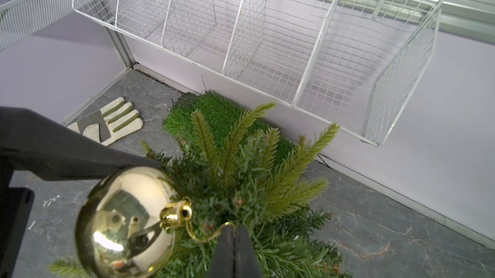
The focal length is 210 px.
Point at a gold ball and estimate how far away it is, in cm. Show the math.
Position in the image: (124, 242)
Edge pixels: (76, 225), (161, 226)
Size in the image = √((161 - 76)² + (226 - 225)²) = 85 px
Actual size ≈ 3.8 cm
Depth = focal length × actual size / size in the image = 210 × 3.8 / 85 = 9.4 cm
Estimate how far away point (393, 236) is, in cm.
45.4
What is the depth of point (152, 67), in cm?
74.2
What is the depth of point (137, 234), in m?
0.095
